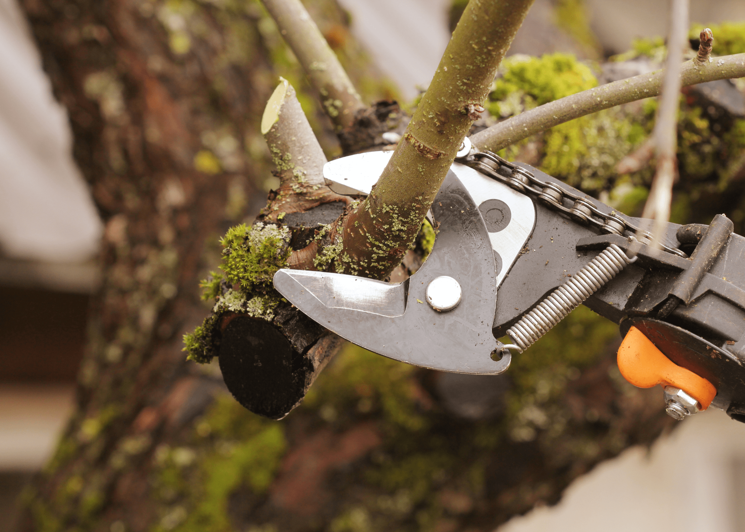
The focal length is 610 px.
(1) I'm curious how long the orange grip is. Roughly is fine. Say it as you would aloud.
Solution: Four centimetres.
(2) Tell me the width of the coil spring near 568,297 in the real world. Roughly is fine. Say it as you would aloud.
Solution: One centimetre.
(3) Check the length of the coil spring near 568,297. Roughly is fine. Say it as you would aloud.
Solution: Five centimetres.
